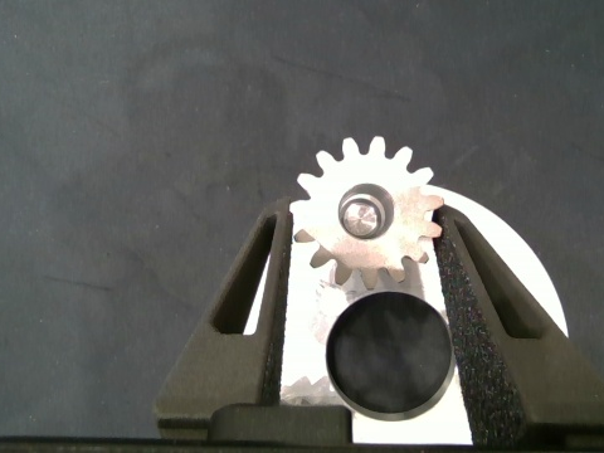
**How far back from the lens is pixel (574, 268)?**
approx. 0.159 m

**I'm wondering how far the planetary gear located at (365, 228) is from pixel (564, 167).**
approx. 0.106 m

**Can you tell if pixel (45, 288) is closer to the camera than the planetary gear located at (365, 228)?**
nope

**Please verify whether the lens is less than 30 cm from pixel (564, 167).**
yep

